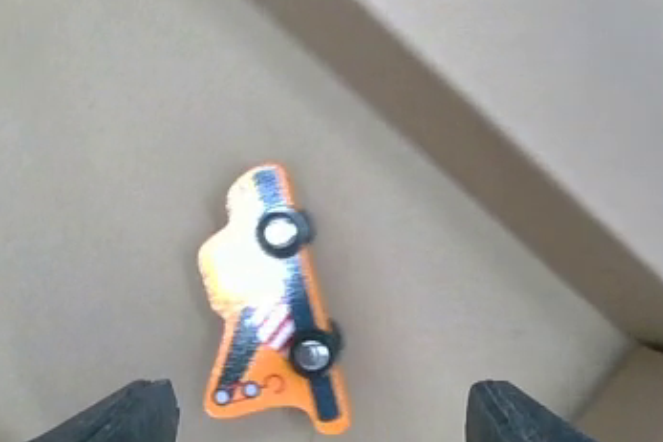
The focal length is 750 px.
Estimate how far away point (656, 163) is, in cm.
21.0
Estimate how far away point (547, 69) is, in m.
0.205
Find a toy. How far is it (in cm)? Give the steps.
Location: (281, 343)
Endpoints: (267, 165), (276, 406)
Size in pixels = √((276 − 267)² + (406 − 165)²) = 241 px
True size ≈ 7.7 cm
Depth = focal length × true size / size in pixels = 750 × 7.7 / 241 = 24.0 cm
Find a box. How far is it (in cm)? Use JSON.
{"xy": [18, 75], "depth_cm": 24.7}
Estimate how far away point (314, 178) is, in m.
0.256
